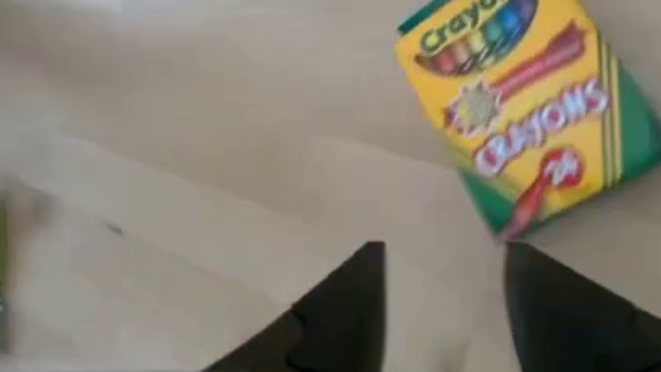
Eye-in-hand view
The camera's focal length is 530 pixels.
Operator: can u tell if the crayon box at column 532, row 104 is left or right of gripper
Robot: right
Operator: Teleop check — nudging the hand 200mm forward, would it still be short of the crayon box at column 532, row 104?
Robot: No
